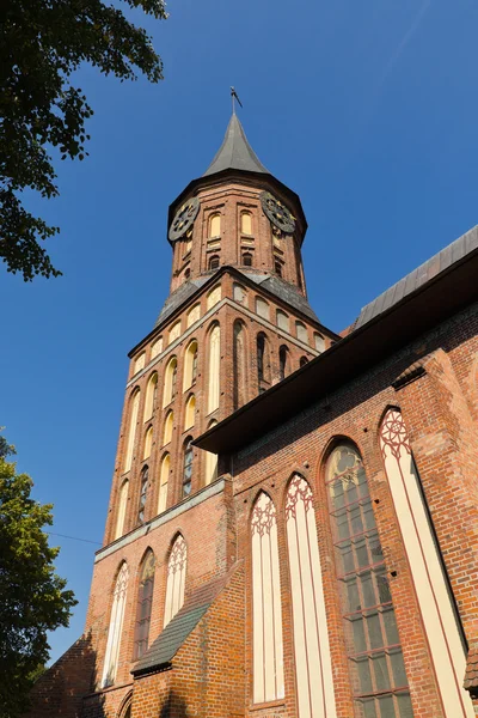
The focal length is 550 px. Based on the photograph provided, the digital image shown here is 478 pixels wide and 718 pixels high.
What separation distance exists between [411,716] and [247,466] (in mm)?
6327

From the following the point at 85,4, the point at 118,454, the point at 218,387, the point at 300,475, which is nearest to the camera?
the point at 85,4

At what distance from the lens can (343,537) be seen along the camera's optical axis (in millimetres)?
9984

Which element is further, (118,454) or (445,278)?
(118,454)

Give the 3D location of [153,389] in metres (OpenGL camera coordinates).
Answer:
(-3.12, -1.11, -20.06)

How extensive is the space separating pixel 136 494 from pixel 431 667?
38.0 feet

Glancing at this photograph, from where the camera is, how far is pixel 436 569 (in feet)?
26.6

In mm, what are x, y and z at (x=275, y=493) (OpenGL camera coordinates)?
(784, -2893, -11805)

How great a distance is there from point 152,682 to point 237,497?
4.33 m

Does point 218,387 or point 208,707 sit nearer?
point 208,707

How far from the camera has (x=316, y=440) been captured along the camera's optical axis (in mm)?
11359

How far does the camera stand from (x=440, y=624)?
7.68 m

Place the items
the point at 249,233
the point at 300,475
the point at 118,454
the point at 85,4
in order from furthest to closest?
the point at 249,233, the point at 118,454, the point at 300,475, the point at 85,4

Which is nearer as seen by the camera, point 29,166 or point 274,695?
point 29,166

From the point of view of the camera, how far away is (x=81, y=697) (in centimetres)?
1448

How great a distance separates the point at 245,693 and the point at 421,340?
23.9ft

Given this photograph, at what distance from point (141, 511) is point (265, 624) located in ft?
23.7

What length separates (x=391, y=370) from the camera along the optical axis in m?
10.4

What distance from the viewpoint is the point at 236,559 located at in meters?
12.0

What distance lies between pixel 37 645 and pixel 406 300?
12847mm

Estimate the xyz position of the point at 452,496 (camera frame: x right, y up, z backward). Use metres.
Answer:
(2.91, -1.86, -7.47)

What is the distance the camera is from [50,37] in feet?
23.6

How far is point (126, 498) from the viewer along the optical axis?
59.6ft
